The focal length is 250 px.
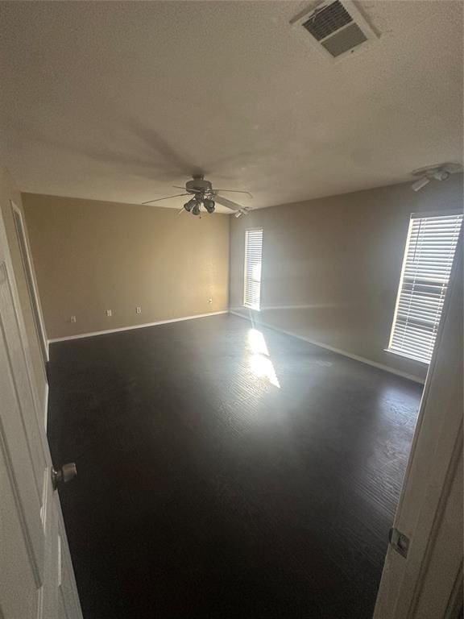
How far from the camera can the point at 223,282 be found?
6273 mm

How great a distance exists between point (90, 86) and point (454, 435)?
1987mm

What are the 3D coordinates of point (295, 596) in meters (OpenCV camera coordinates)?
(0.32, 1.45, 1.25)

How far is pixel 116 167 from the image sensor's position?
2.49 meters

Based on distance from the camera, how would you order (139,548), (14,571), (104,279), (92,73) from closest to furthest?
(14,571) < (92,73) < (139,548) < (104,279)

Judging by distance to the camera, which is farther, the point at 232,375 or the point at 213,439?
the point at 232,375

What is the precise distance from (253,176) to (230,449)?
9.29 feet

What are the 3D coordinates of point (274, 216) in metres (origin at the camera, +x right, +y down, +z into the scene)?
(0.83, -1.82, 4.82)

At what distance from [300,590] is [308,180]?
137 inches

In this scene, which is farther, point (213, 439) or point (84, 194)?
point (84, 194)

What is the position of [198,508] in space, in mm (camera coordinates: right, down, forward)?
(-223, 1326, 1644)

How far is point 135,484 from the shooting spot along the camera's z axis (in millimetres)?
1802

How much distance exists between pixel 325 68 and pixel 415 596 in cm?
190

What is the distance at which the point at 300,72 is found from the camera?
116 centimetres

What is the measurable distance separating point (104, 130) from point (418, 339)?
3.92m

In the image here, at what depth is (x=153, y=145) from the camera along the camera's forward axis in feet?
6.43

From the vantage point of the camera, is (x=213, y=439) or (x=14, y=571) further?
(x=213, y=439)

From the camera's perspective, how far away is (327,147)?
78.0 inches

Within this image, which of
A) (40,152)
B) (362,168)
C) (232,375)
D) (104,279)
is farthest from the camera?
(104,279)

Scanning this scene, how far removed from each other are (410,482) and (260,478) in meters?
1.48

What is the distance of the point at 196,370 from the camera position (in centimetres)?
346

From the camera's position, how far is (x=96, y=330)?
4.75 m

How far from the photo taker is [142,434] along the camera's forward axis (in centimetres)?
228
